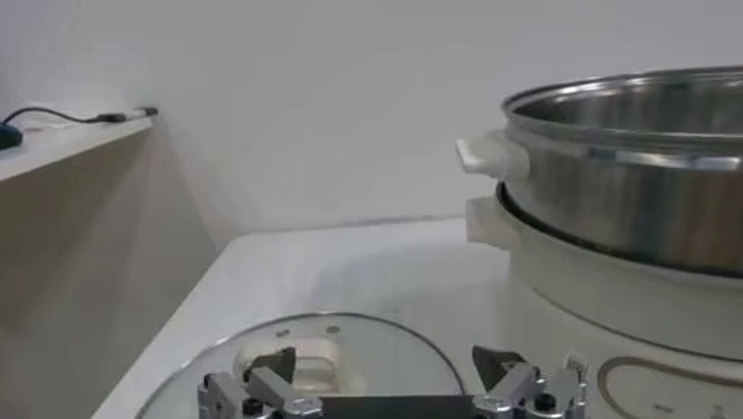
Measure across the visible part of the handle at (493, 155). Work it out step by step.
Real span ≈ 5.0 cm
Edge pixels: (459, 155), (527, 155)
Span in the image = 527 - 459 = 68 px
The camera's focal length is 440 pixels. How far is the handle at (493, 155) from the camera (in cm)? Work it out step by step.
Depth = focal length × real span / span in the image = 440 × 5.0 / 68 = 32.4 cm
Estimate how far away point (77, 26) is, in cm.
63.5
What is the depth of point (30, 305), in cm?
85.0
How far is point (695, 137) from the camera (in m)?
0.209
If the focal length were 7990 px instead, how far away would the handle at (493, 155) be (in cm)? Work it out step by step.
Depth = focal length × real span / span in the image = 7990 × 5.0 / 68 = 587.5 cm
